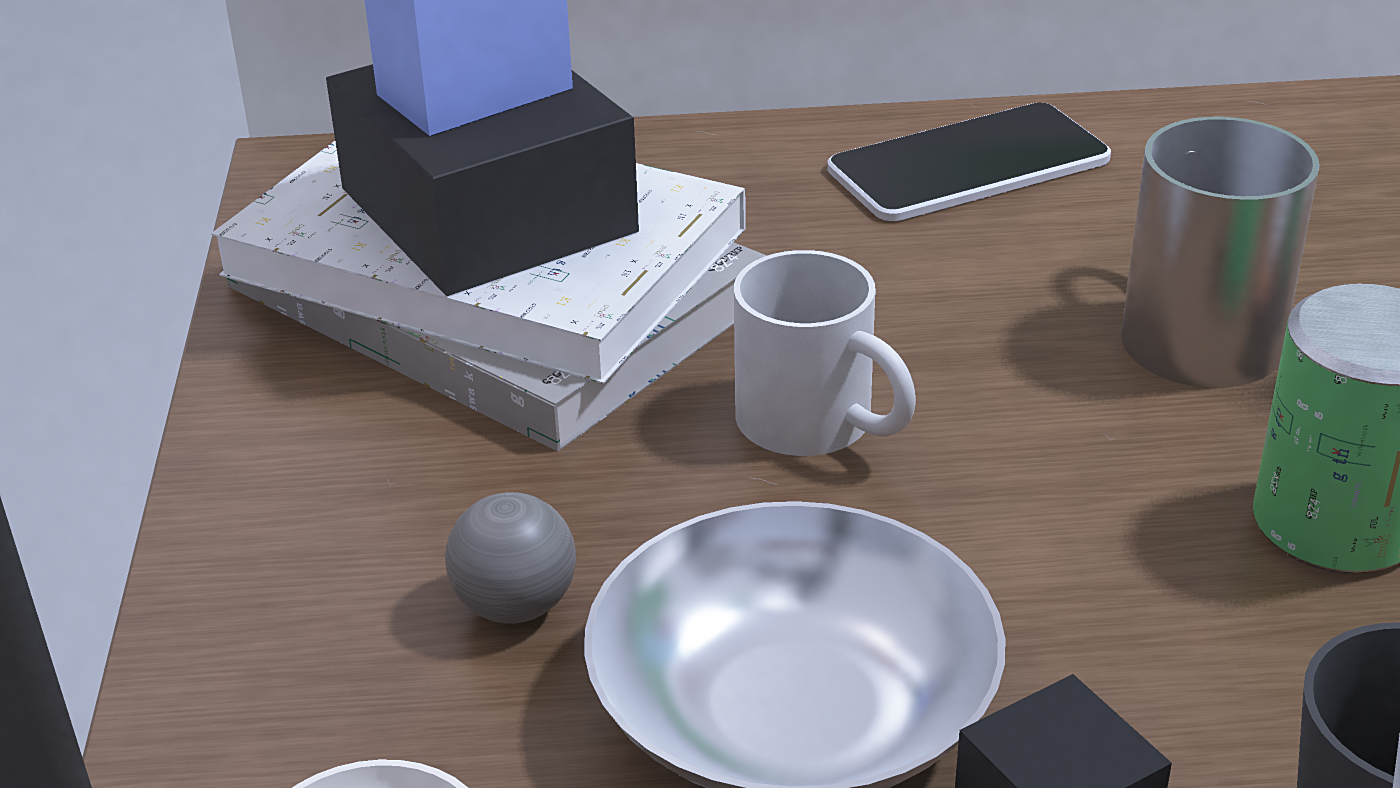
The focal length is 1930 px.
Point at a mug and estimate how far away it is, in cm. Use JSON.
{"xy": [1217, 249], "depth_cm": 92.4}
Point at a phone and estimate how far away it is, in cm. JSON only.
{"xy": [967, 161], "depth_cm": 114.5}
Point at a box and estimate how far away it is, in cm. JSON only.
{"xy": [489, 180], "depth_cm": 93.1}
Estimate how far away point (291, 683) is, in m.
0.81
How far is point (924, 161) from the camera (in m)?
1.15
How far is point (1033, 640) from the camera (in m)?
0.82
